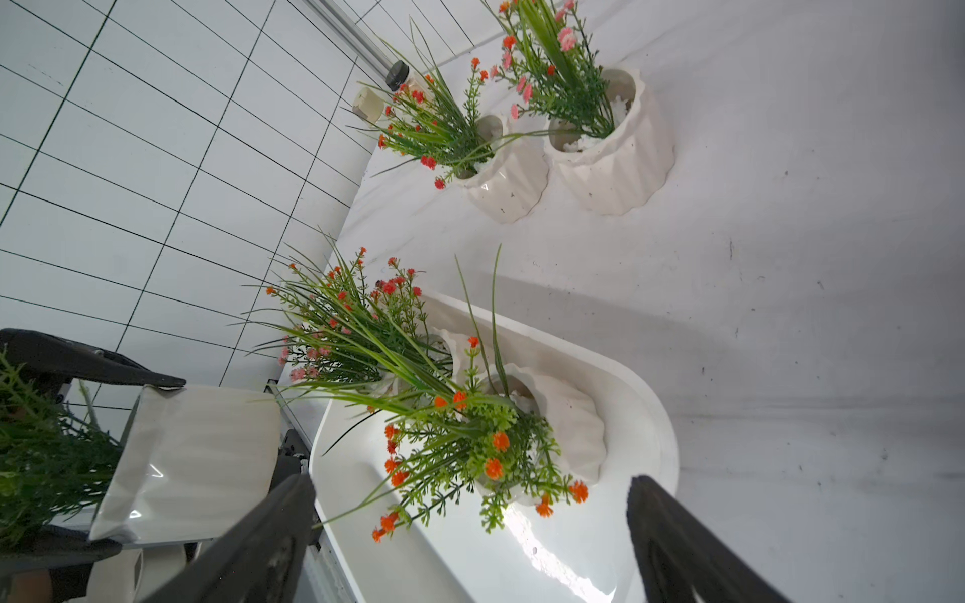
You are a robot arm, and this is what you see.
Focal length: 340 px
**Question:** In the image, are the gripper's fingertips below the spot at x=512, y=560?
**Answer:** No.

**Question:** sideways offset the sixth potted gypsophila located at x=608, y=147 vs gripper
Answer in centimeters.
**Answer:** 10.3 cm right.

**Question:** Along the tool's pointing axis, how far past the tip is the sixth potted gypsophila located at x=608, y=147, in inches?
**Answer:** 8.5 in.

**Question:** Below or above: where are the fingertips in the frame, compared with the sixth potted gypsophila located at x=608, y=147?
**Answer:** Below.

